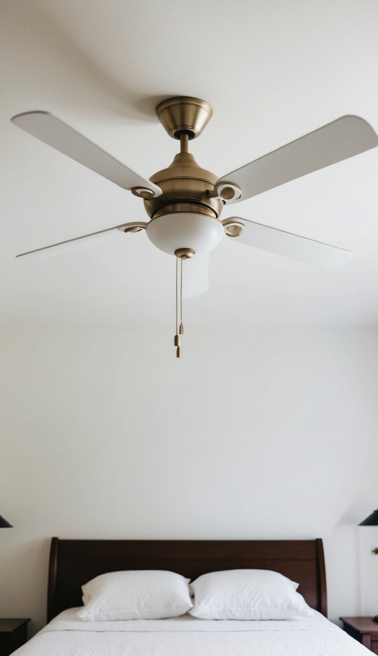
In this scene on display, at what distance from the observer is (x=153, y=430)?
4.24 metres

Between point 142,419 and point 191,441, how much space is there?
37 cm

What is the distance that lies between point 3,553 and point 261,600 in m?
1.75

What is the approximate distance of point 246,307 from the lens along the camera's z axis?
3.86 meters

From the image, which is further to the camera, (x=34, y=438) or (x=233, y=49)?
(x=34, y=438)

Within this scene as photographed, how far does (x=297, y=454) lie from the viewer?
4230 mm

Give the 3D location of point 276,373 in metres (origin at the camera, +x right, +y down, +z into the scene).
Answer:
(0.63, 0.32, 4.35)

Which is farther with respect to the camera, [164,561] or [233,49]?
[164,561]

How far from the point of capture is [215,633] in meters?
3.16

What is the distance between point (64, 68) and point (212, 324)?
108 inches

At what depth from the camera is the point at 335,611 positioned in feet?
13.2

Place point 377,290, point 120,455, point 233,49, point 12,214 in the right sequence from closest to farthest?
point 233,49, point 12,214, point 377,290, point 120,455

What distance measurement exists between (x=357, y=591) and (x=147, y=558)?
142 centimetres

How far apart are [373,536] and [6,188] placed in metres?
3.30

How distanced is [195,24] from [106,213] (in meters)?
1.12

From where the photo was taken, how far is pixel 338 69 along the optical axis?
64.8 inches

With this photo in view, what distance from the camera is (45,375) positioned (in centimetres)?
431

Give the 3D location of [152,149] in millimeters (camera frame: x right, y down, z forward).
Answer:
(-122, -591, 2024)

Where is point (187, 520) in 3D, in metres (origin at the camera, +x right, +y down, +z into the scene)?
(-0.01, 1.30, 4.12)

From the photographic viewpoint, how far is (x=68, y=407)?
168 inches

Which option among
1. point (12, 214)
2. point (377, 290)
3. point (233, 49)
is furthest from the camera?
point (377, 290)

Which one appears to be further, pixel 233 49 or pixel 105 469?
pixel 105 469

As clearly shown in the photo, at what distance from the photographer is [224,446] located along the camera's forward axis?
4.23 meters
